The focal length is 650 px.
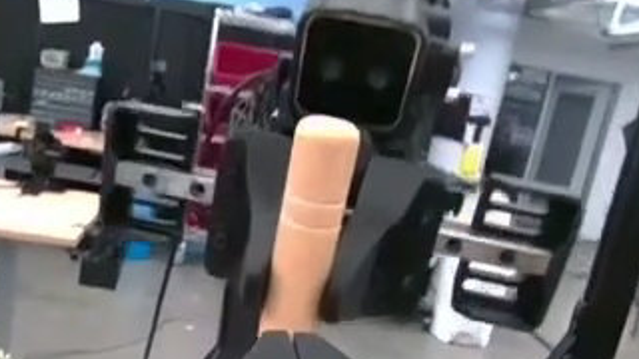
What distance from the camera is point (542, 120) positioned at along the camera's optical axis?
5372mm

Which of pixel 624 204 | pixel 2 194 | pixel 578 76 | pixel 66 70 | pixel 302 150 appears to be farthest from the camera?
pixel 578 76

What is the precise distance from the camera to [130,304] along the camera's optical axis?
3475mm

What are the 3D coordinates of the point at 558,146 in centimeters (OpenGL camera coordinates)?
(183.5, 23.7, -538.3)

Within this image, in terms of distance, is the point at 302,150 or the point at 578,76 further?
the point at 578,76

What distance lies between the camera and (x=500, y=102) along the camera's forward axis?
208.75 inches

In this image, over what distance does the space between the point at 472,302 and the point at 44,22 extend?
4995 millimetres

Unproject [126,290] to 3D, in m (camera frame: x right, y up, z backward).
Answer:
(-1.141, -0.650, -3.673)

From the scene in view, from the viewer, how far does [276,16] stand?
15.771ft

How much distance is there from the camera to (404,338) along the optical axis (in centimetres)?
390.3

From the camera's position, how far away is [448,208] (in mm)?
241

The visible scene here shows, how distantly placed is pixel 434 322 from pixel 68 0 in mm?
3416

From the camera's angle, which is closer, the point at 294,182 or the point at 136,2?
the point at 294,182

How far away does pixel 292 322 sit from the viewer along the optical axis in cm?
17.8

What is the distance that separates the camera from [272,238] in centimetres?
19.3

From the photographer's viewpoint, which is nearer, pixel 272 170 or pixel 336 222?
pixel 336 222

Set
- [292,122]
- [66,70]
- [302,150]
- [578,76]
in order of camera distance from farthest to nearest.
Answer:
1. [578,76]
2. [66,70]
3. [292,122]
4. [302,150]

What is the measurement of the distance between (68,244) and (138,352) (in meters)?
1.221

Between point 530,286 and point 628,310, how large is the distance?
47.7 centimetres

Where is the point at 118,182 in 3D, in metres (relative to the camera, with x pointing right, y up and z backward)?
(-0.082, -0.001, -0.257)

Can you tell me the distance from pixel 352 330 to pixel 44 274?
186.9 cm

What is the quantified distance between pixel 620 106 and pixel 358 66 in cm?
569.7

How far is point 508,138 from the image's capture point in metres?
5.346
